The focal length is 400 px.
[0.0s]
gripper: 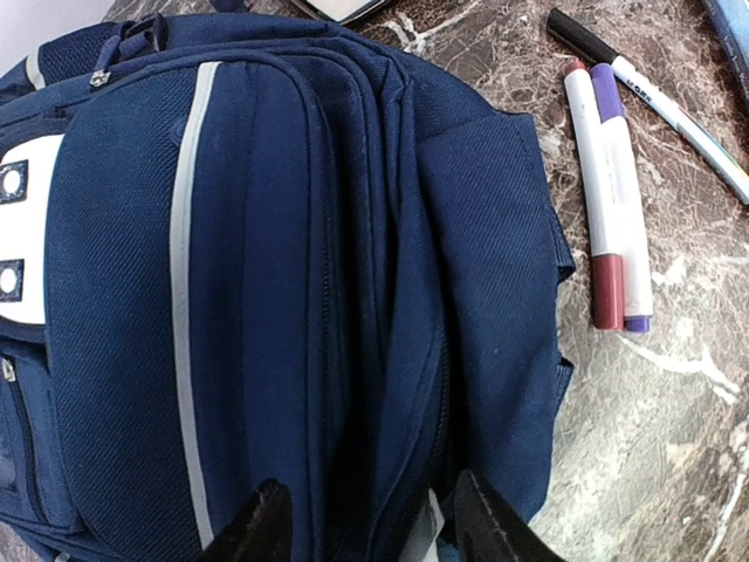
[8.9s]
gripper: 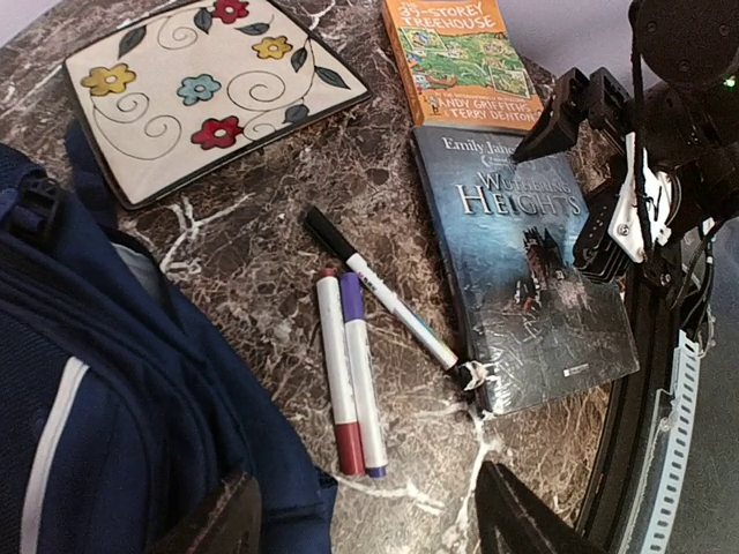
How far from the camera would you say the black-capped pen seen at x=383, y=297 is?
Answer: 24.2 cm
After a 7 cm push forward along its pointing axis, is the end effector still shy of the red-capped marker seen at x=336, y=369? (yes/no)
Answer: yes
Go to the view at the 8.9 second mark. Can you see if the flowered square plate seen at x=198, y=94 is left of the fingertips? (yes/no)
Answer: yes
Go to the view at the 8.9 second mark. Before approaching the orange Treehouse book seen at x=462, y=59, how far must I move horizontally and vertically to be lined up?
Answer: 9.4 cm to the right / 14.4 cm up
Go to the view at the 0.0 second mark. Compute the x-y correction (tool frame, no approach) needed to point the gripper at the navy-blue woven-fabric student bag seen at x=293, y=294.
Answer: 2.4 cm to the left / 3.4 cm up
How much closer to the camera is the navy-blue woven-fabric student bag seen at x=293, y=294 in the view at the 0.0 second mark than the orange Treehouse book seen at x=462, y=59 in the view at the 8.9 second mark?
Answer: 21.1 cm
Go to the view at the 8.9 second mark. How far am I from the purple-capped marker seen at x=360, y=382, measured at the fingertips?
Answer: 12.8 cm
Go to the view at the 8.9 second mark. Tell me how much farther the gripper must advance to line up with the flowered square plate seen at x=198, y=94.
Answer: 24.3 cm
